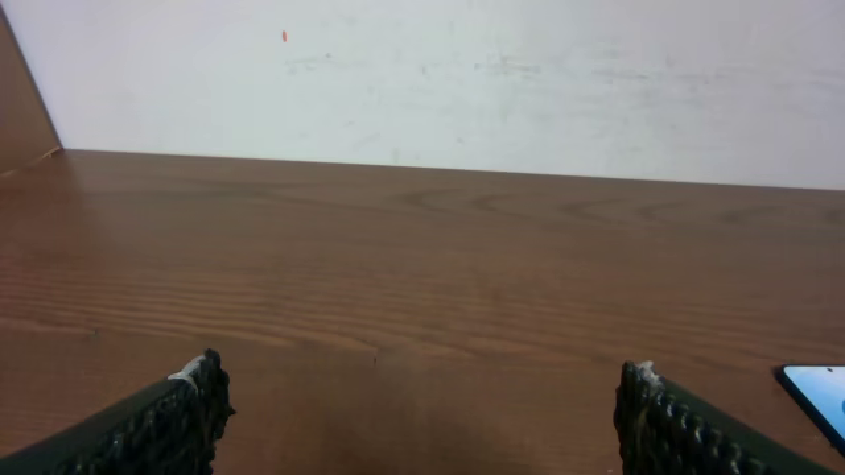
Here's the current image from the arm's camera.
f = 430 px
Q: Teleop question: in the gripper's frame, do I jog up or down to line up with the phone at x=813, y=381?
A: The gripper should go down.
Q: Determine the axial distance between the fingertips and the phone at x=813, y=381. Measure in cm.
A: Around 15.2 cm forward.
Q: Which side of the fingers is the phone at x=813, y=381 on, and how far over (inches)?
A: It comes to 10.7 in right.
